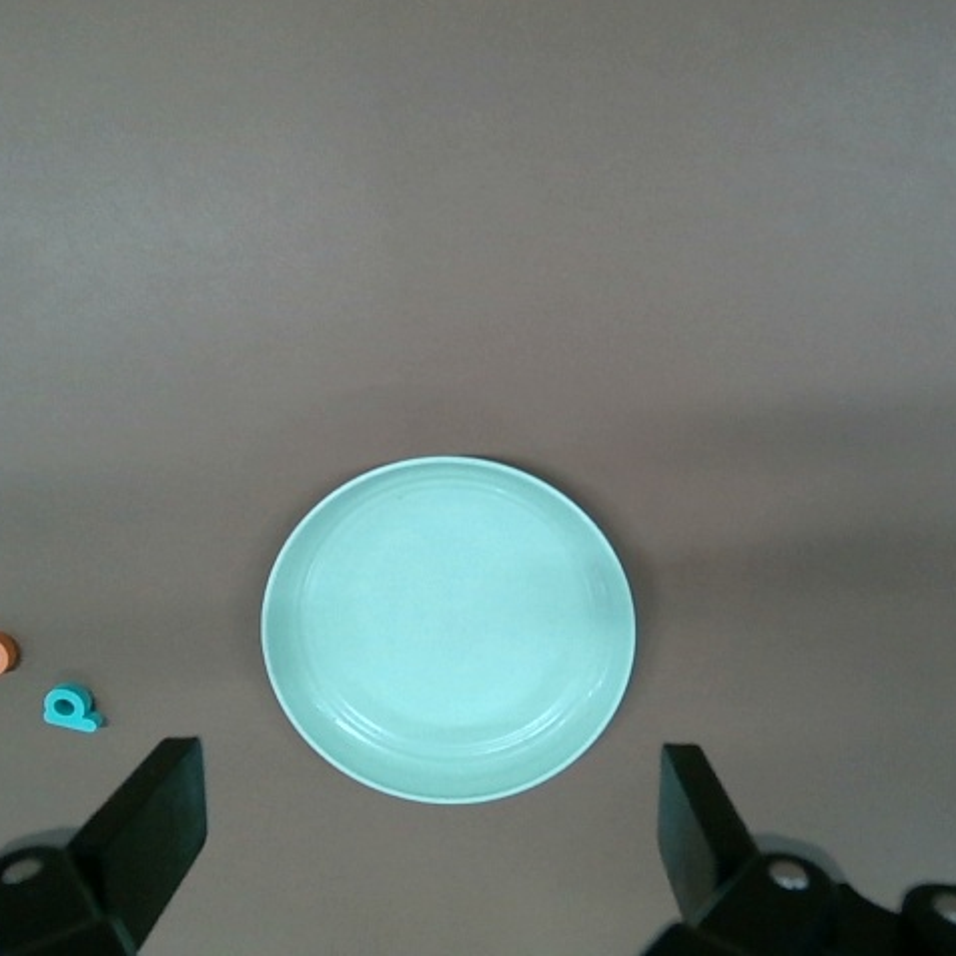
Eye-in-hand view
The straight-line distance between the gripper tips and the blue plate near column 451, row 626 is 270 millimeters.
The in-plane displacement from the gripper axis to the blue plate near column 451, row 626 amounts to 8 millimeters left and 54 millimeters down.
